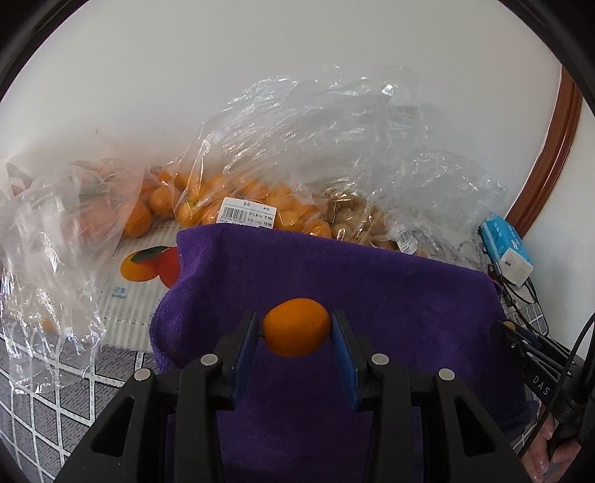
From the lens, the spot at (263, 252) is about 19 centimetres away.
Straight-line distance, the spot at (270, 284) to the spot at (232, 171): 12 centimetres.
Comparing how far the spot at (196, 271) and the spot at (158, 385) are from the camera, the farther is the spot at (196, 271).
Between the spot at (263, 252) and the spot at (196, 271), the distance is 6 centimetres.
The depth at the spot at (270, 284) is 19 centimetres.
Going straight from the spot at (266, 120) to the spot at (168, 400) covers 24 centimetres.
The spot at (266, 120) has a depth from the camera of 20 centimetres.
